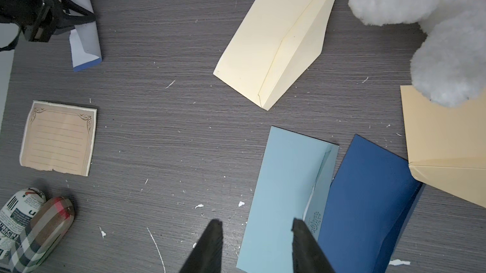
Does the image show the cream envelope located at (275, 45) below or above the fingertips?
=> above
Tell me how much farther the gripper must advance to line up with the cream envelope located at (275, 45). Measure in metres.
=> 0.314
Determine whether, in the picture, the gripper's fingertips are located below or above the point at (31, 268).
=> above
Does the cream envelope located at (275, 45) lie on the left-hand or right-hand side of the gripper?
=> right
